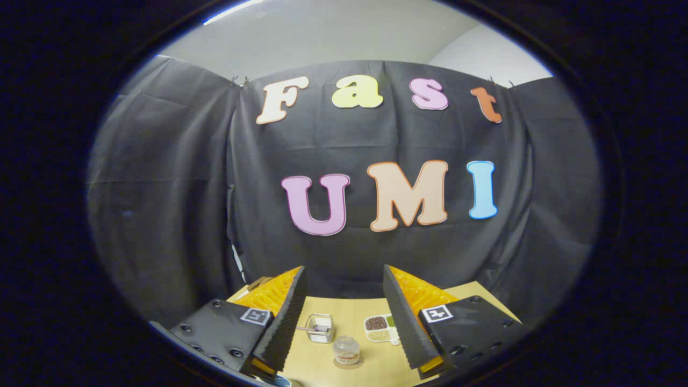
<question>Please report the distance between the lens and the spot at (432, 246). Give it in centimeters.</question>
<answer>71.6 centimeters</answer>
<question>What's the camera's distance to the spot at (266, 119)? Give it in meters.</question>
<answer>0.868 meters</answer>
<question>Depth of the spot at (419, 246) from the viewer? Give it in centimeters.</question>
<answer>72.8 centimeters</answer>
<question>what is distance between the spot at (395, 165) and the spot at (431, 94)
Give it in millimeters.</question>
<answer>522 millimeters</answer>
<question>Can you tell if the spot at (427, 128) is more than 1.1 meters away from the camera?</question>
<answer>no</answer>
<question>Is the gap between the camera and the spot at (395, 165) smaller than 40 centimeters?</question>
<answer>no</answer>
